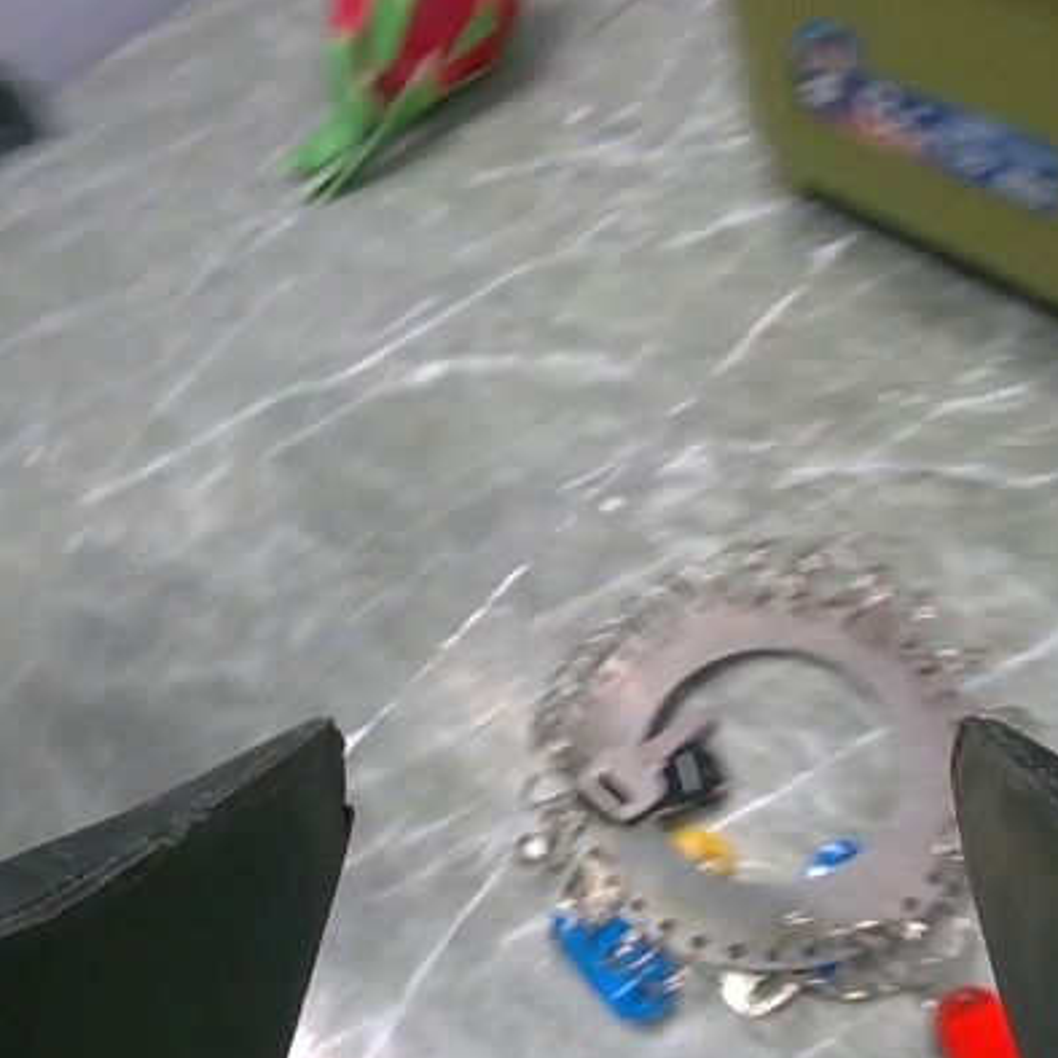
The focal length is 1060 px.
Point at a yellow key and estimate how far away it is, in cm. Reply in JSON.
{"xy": [696, 844], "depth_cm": 35.0}
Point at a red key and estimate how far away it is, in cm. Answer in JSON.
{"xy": [976, 1045], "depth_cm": 30.1}
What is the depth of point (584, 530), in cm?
42.2
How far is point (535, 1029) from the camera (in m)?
0.329
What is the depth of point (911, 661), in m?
0.372
